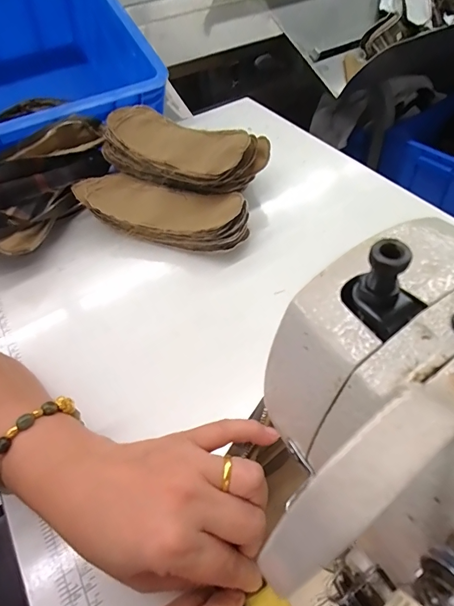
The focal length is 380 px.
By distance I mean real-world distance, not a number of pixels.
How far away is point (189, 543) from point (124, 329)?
10.94 inches

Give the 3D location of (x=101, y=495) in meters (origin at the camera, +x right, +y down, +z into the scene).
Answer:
(-0.071, 0.110, 0.218)

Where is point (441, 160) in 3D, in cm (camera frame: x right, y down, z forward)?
(60.1, -40.0, 107.0)

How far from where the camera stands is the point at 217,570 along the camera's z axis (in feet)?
0.678

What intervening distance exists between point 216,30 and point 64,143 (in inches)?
26.17

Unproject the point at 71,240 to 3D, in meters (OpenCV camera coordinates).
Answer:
(-0.190, -0.075, 0.466)

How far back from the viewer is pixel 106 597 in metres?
0.246

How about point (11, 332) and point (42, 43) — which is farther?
point (42, 43)

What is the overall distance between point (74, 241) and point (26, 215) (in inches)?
2.26

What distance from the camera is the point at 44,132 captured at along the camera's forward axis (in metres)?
0.489

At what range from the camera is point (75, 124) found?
506 millimetres

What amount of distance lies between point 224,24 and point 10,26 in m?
0.494

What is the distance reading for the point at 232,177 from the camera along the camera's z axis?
459 millimetres

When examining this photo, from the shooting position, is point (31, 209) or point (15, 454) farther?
point (31, 209)

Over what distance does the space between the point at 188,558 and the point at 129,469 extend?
5.9 cm

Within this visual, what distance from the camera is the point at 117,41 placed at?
2.087 feet

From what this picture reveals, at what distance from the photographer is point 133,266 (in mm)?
446

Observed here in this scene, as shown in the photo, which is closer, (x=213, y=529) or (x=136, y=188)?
(x=213, y=529)

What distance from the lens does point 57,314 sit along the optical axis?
41.2cm

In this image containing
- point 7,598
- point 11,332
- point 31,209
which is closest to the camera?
point 7,598

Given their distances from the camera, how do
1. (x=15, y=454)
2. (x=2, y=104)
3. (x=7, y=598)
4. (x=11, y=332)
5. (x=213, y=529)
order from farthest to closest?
1. (x=2, y=104)
2. (x=11, y=332)
3. (x=7, y=598)
4. (x=15, y=454)
5. (x=213, y=529)

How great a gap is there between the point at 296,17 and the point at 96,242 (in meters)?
0.905

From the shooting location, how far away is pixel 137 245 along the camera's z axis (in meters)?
0.454
